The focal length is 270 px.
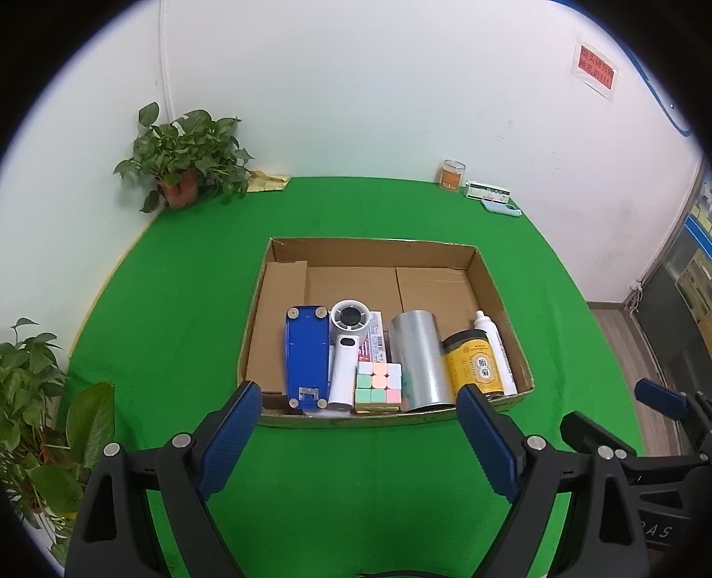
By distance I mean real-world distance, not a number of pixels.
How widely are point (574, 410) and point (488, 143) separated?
2.975ft

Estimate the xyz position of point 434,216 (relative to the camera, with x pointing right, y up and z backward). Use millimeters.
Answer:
(227, 264, -759)

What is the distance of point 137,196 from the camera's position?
0.625 metres

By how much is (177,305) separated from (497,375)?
0.622 m

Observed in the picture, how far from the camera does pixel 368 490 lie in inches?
12.63

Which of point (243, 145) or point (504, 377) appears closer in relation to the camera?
point (504, 377)

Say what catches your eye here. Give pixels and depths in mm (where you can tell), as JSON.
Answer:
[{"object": "white bottle", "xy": [493, 347]}, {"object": "small orange jar", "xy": [451, 174], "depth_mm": 848}, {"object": "open cardboard box", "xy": [499, 302], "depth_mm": 464}, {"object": "potted plant", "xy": [187, 162], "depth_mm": 587}, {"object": "pastel puzzle cube", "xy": [378, 381], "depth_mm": 334}, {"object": "white handheld fan", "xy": [347, 351], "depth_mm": 368}]

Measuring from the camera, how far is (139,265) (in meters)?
0.571

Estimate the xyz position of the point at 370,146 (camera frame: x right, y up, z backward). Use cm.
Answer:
(4.3, 55.0, -83.1)

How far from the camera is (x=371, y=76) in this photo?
2.076 feet

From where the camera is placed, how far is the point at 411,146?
82.8 centimetres

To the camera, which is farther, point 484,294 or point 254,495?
point 484,294

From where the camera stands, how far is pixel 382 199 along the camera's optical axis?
2.636ft

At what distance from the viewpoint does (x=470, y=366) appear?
1.186 ft

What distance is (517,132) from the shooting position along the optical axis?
739 mm

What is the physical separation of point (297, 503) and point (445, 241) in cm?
66.8

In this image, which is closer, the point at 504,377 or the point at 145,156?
the point at 504,377

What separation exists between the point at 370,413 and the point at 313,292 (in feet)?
0.912
